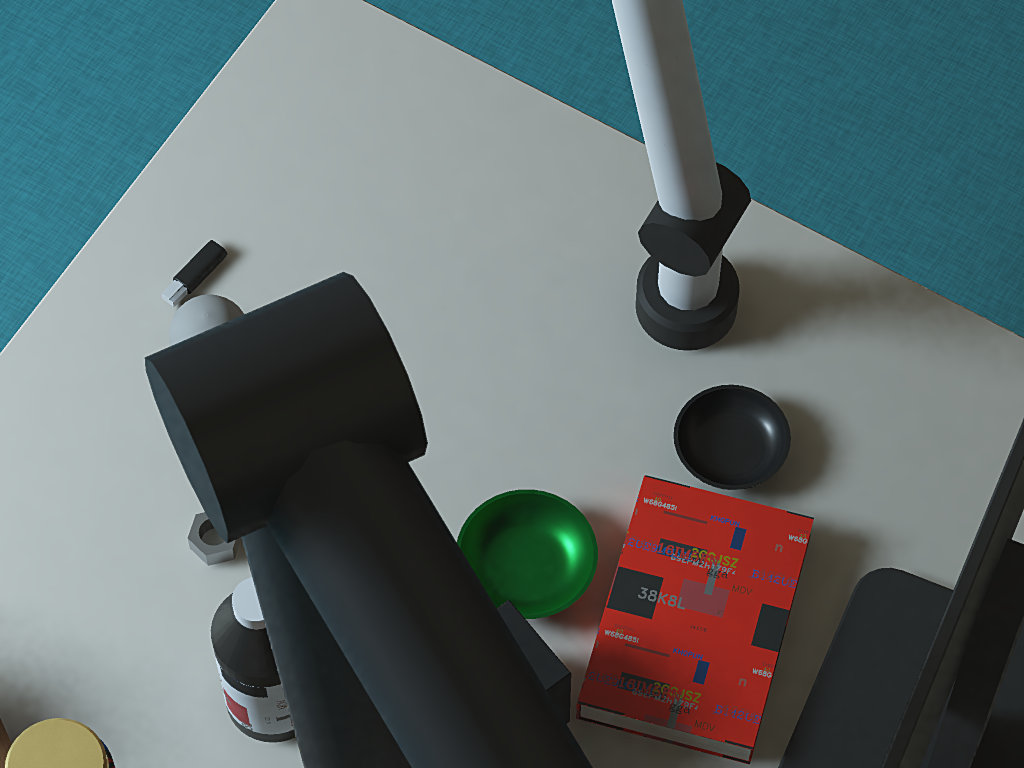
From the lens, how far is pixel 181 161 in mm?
2277

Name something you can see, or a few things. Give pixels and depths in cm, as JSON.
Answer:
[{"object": "plug", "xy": [194, 272], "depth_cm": 222.0}, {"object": "bowl", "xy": [732, 437], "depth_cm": 216.6}]

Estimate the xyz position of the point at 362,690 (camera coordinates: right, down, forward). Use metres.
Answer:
(-0.075, 0.153, 1.560)

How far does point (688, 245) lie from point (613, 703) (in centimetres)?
30.8

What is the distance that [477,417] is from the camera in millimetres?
2179

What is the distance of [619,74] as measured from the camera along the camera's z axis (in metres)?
3.165

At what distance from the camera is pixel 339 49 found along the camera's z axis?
2.322 meters

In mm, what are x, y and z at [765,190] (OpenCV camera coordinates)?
(252, -192, 3101)

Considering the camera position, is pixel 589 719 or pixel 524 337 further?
pixel 524 337

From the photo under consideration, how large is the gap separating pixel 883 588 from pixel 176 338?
0.514 m

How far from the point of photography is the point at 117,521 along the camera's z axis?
2.142 meters

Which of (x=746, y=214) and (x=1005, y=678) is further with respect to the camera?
(x=746, y=214)

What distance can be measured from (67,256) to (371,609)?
1.744 meters

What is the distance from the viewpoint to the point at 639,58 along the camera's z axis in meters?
1.936

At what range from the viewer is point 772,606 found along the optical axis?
208.1 cm

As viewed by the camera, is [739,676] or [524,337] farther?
[524,337]

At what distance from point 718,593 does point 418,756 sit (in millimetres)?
723

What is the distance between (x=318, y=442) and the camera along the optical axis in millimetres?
1386
